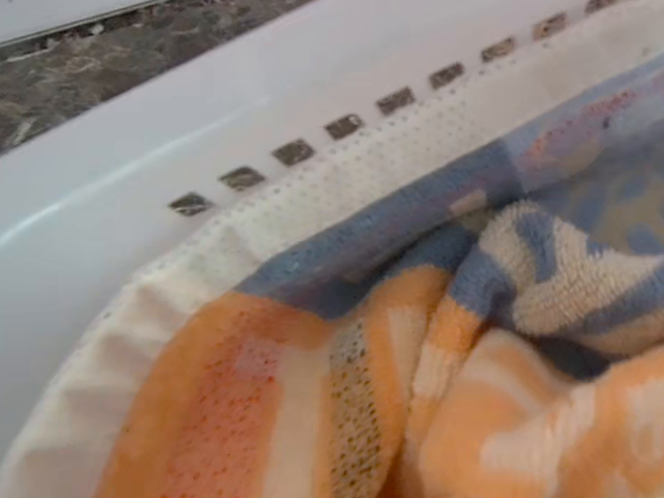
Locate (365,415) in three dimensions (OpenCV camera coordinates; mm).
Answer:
(7, 28, 113)

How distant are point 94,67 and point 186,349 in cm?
14.7

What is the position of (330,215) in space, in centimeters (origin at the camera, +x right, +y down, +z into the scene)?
(0.1, -0.6, 12.4)

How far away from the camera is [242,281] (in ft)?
0.424

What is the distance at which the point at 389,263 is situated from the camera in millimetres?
138

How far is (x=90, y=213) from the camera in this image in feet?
0.380

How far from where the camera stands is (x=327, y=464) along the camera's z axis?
11.0cm

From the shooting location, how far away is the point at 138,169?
109mm

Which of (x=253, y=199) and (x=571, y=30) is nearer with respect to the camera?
(x=571, y=30)

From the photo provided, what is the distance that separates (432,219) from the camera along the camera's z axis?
133 mm

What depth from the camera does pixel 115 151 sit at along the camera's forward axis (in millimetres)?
110

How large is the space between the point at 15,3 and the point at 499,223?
21.1 centimetres

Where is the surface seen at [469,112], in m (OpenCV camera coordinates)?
(0.026, -0.024, 0.109)

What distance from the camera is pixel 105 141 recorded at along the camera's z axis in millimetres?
110

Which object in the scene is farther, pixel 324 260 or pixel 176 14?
pixel 176 14

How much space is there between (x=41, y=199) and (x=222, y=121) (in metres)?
0.032

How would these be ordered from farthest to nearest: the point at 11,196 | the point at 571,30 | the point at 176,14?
the point at 176,14 > the point at 11,196 > the point at 571,30

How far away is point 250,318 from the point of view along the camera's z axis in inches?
4.94

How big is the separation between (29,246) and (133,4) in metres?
0.145

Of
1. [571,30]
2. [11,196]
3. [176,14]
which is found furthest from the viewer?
[176,14]

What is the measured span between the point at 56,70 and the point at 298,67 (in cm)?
16.7
